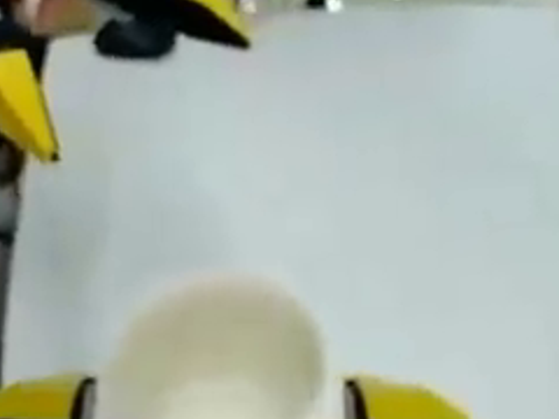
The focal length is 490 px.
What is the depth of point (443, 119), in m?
0.441
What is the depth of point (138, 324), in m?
0.173
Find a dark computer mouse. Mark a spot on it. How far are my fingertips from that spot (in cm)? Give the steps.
Where the fingertips would meet: at (255, 364), depth ≈ 12.8 cm
Dark computer mouse: at (124, 38), depth ≈ 53.8 cm
Ahead = object depth − fingertip depth = 53.8 − 12.8 = 41.0 cm
Right of the fingertips ≈ -11.3 cm
Down from the fingertips ≈ -19.6 cm
Distance = √(ahead² + right² + down²) = √(41.0² + (-11.3)² + (-19.6)²) = 46.8 cm
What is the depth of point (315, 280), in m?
0.309
